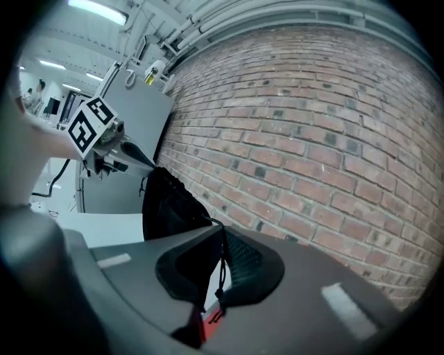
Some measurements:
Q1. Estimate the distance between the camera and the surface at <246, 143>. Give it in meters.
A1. 0.395 m.

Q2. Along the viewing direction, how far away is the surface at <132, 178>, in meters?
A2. 0.639 m.

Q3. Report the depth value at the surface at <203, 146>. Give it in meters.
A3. 0.523 m.

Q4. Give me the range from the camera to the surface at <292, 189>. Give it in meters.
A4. 0.290 m.

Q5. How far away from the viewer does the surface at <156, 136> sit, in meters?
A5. 0.693 m.

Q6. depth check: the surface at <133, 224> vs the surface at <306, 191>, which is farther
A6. The surface at <133, 224>.

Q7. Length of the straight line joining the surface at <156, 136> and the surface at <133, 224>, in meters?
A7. 0.629 m.

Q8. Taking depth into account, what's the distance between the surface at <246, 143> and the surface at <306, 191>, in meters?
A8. 0.270 m.

